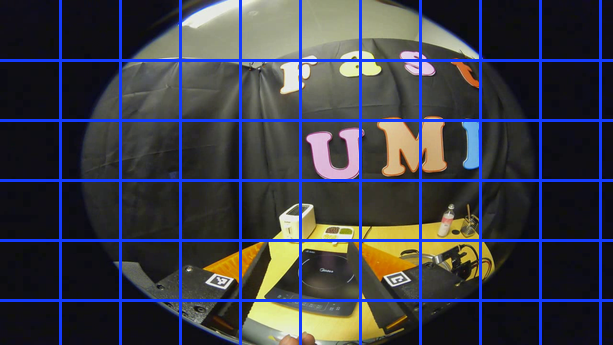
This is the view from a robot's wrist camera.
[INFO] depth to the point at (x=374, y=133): 0.635 meters
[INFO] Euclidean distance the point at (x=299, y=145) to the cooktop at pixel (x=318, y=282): 0.708 meters
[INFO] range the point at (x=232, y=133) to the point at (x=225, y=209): 0.470 meters
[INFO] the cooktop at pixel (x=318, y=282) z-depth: 0.369 meters
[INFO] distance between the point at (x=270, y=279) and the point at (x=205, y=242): 0.412 meters
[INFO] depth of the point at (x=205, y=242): 0.578 meters
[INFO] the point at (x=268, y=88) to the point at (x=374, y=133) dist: 0.702 meters
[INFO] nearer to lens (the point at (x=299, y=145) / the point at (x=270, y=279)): the point at (x=270, y=279)
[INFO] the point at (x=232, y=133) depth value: 0.752 meters
